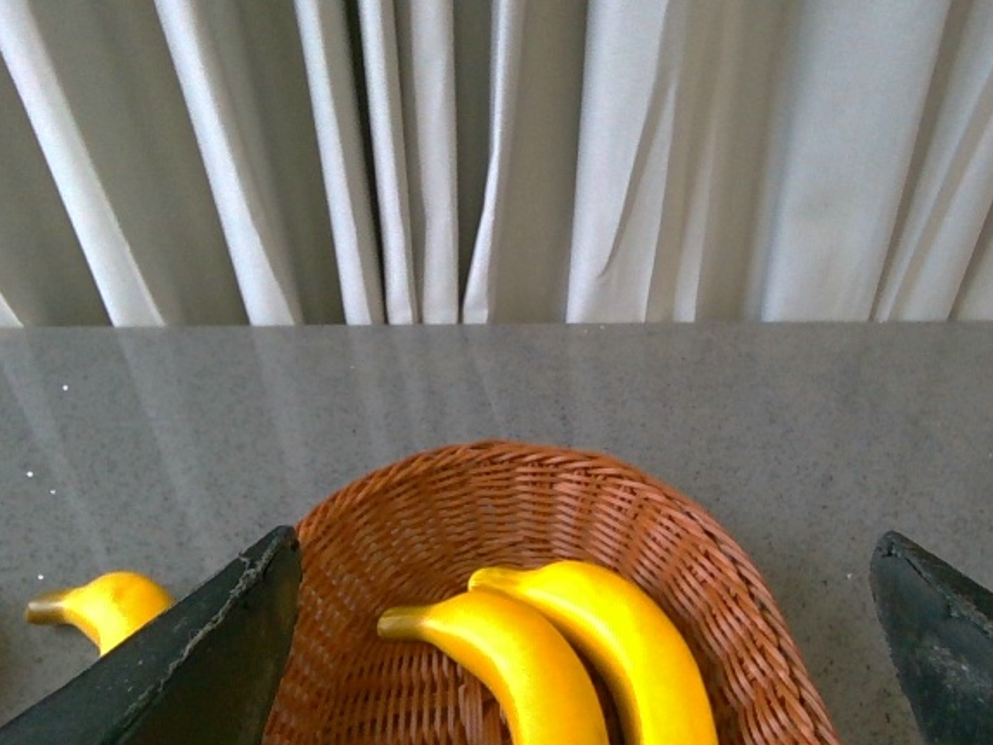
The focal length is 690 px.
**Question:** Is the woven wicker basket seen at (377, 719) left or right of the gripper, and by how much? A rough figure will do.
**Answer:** left: 0.08 m

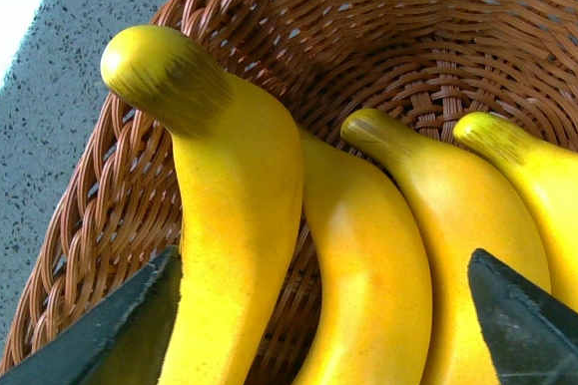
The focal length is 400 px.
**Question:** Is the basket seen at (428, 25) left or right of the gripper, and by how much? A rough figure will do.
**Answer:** right: 0.05 m

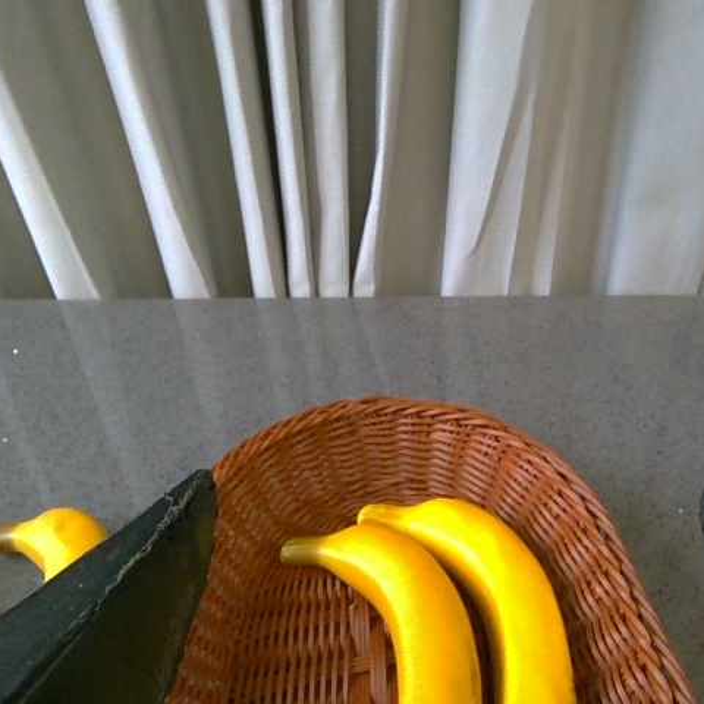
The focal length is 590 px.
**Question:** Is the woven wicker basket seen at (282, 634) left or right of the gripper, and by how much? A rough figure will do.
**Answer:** left: 0.08 m

